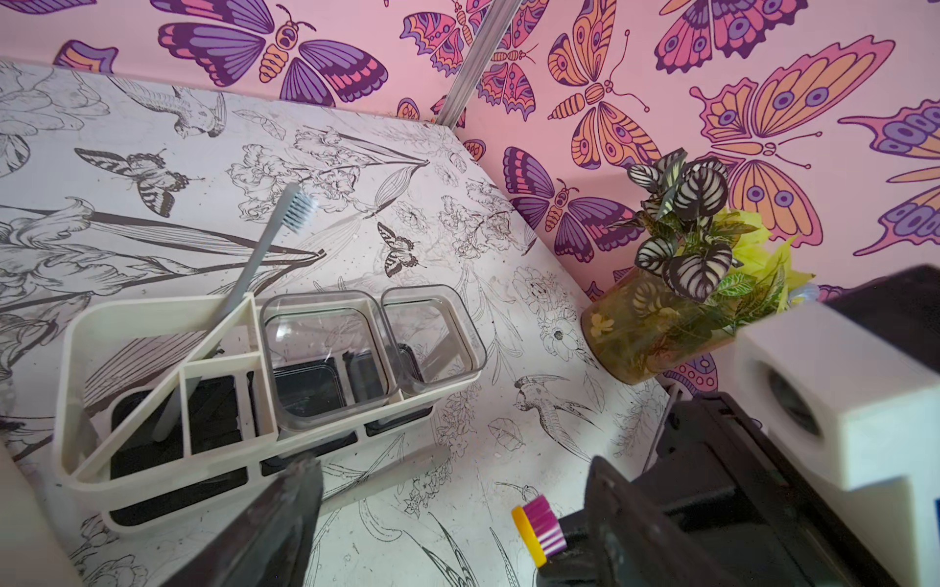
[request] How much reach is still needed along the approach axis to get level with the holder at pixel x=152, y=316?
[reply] Approximately 0.082 meters
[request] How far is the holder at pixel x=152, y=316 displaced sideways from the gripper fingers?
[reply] 0.155 meters to the left
